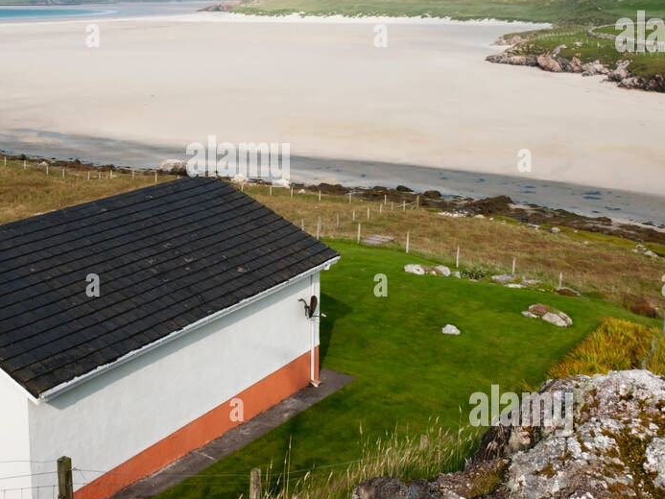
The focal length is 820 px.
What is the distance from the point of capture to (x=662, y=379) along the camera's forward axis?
9489 mm

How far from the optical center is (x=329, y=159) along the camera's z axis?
5795cm

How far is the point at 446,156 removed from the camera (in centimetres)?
5963

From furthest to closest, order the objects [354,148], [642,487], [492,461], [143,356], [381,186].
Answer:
[354,148] > [381,186] > [143,356] > [492,461] > [642,487]

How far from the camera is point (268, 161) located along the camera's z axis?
56.8 m

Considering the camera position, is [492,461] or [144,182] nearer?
[492,461]

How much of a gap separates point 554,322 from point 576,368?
442 centimetres

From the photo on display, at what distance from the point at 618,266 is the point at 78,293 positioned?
91.7 ft

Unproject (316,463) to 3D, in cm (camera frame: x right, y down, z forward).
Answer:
(-34, 411, 1615)

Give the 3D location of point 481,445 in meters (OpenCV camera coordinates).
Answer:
(1.64, 2.19, 9.57)

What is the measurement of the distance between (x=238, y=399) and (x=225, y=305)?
2.45 metres

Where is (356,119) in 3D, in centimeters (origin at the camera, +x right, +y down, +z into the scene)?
(197, -1107, 6990)

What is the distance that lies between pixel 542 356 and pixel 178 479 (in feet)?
35.6

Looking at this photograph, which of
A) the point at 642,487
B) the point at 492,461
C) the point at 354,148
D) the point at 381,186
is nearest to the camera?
the point at 642,487

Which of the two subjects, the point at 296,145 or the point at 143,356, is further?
the point at 296,145

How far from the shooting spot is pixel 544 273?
3384 cm

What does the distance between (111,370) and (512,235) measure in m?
30.4

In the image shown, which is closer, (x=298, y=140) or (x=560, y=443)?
(x=560, y=443)

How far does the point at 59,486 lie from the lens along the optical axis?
11.6 metres

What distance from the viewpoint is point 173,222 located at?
59.1ft

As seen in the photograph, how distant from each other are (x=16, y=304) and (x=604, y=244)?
33577 millimetres

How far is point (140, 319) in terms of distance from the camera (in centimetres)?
1451

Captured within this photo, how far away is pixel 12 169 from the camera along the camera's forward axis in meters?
50.3
